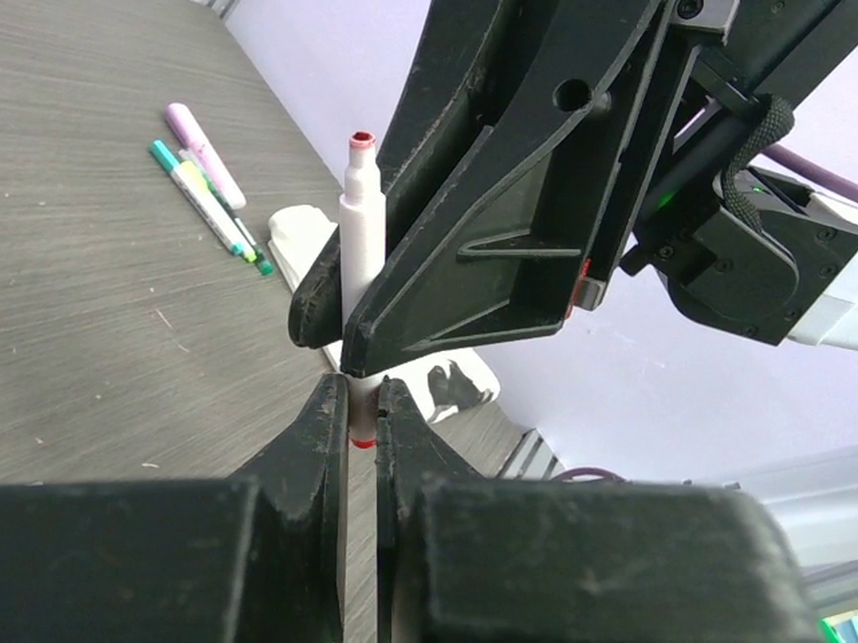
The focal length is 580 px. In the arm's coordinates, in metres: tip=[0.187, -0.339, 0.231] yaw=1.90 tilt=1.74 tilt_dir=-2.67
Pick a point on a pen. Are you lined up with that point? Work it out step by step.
Pen: pixel (187, 174)
Going straight down, the gripper lands at: (360, 394)
Gap right in the image ≈ -0.050 m
Gap up in the image ≈ 0.372 m
Image right, in the arm's axes = (cos(yaw), sin(yaw)) = (cos(1.90), sin(1.90)) = (-0.323, 0.946)
Image up, in the arm's axes = (-sin(yaw), cos(yaw)) = (-0.946, -0.323)
Move = gap right · image right + gap up · image up = -0.050 · (-0.323, 0.946) + 0.372 · (-0.946, -0.323) = (-0.336, -0.167) m
New position = tip + move = (0.187, -0.339) + (-0.336, -0.167) = (-0.149, -0.506) m
Distance to move = √((-0.336)² + (-0.167)²) = 0.375 m
Lined up (within 0.02 m)? 0.375 ≥ 0.02, so no
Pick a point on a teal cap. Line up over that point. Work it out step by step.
Teal cap: pixel (158, 148)
Going straight down, the gripper lands at: (360, 394)
Gap right in the image ≈ -0.081 m
Gap up in the image ≈ 0.384 m
Image right, in the arm's axes = (cos(yaw), sin(yaw)) = (cos(1.90), sin(1.90)) = (-0.323, 0.946)
Image up, in the arm's axes = (-sin(yaw), cos(yaw)) = (-0.946, -0.323)
Move = gap right · image right + gap up · image up = -0.081 · (-0.323, 0.946) + 0.384 · (-0.946, -0.323) = (-0.337, -0.201) m
New position = tip + move = (0.187, -0.339) + (-0.337, -0.201) = (-0.150, -0.540) m
Distance to move = √((-0.337)² + (-0.201)²) = 0.392 m
Lined up before moving (within 0.02 m)? 0.392 ≥ 0.02, so no
